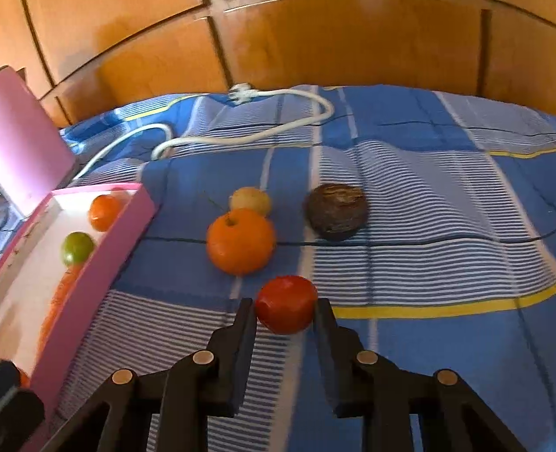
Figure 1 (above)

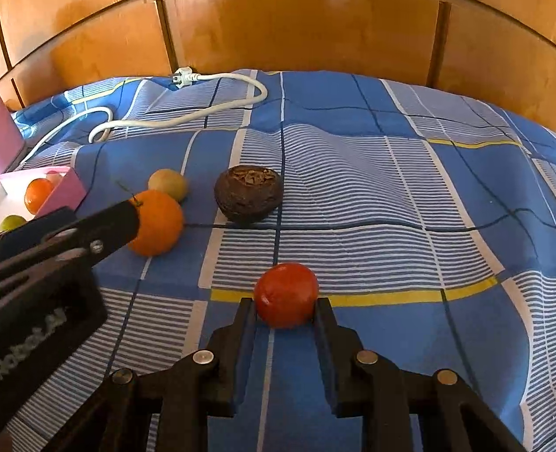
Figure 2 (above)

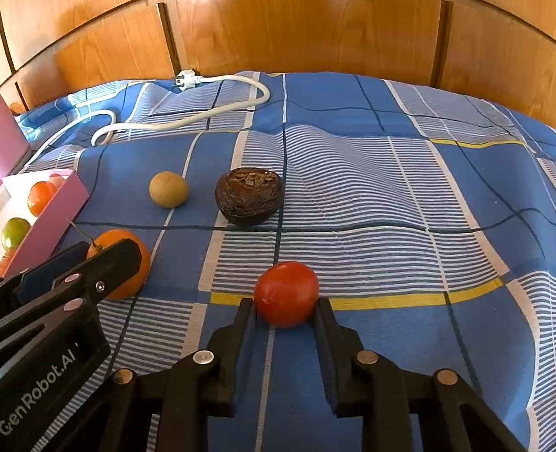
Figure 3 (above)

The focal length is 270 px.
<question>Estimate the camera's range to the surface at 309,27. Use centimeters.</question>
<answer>28.8 cm.</answer>
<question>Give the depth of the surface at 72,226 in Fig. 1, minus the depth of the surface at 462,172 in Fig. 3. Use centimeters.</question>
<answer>4.8 cm.</answer>
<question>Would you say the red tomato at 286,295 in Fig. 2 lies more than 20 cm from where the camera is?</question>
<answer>Nope.</answer>
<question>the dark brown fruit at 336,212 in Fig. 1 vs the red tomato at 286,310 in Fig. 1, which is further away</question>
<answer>The dark brown fruit.</answer>
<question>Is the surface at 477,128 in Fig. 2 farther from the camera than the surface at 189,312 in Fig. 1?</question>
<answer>Yep.</answer>
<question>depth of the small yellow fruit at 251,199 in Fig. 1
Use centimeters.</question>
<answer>18.2 cm.</answer>
